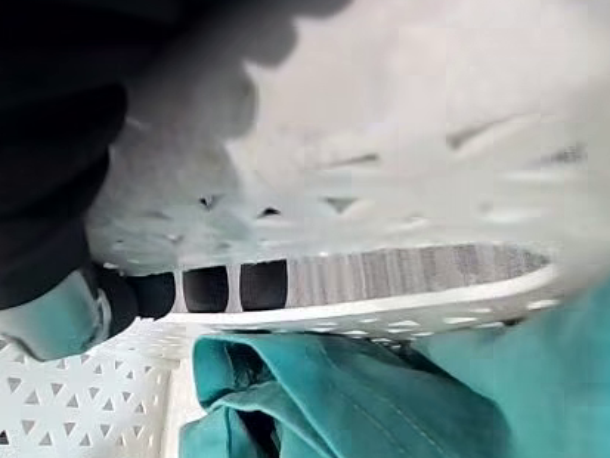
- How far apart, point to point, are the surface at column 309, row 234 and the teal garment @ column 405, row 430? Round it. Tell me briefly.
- About 7 centimetres, straight-line.
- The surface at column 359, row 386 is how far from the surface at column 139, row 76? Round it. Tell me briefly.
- They're about 11 centimetres apart.
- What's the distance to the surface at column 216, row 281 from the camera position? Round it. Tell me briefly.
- The camera is 13 centimetres from the surface at column 216, row 281.
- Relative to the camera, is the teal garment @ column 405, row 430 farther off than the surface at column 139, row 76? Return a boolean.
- True
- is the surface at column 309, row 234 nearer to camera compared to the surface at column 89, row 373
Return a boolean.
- True
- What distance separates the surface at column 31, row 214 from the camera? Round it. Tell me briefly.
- Approximately 6 centimetres.
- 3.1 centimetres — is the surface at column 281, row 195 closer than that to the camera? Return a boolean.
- False
